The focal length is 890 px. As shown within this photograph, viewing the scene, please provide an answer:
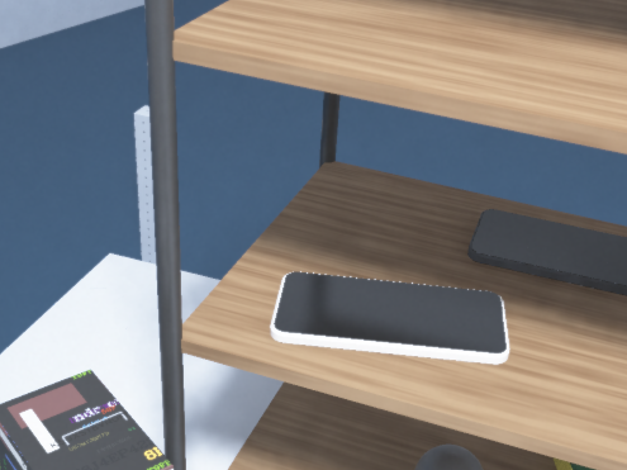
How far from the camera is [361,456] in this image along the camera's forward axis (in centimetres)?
74.9

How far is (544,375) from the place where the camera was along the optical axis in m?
0.549

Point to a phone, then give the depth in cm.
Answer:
[578, 256], 65.9 cm

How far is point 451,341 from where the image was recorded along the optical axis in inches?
22.10

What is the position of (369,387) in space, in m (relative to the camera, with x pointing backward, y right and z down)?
(-0.533, 0.033, 0.091)

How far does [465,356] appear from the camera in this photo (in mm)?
554

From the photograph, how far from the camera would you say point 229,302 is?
601 millimetres

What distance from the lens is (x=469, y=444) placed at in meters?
0.766

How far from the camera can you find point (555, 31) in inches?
20.70

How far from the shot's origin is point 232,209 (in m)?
2.607
